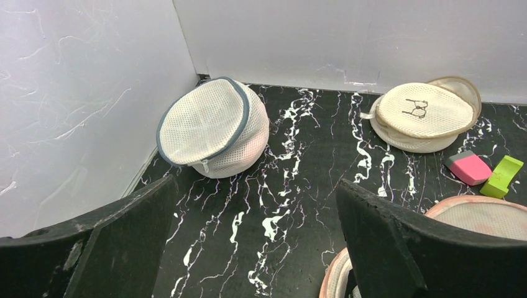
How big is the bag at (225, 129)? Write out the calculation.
True span ≈ 17.8 cm
Endpoints: (167, 110), (266, 143)
Apparent span = sqrt((266 - 167)^2 + (143 - 110)^2) = 104 px
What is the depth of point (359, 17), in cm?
51.1
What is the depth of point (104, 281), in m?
0.082
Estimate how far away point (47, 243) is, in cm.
6.0
